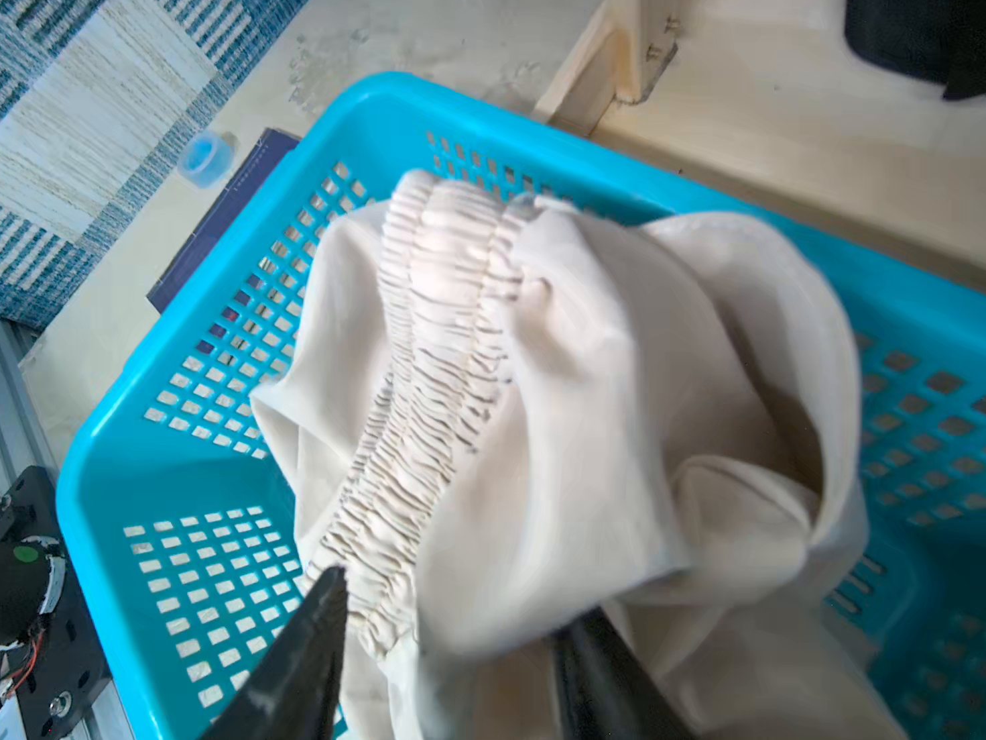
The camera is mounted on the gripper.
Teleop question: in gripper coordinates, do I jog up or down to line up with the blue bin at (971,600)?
Down.
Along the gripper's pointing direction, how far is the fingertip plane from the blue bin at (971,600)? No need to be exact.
4cm.
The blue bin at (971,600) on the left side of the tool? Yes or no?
No.
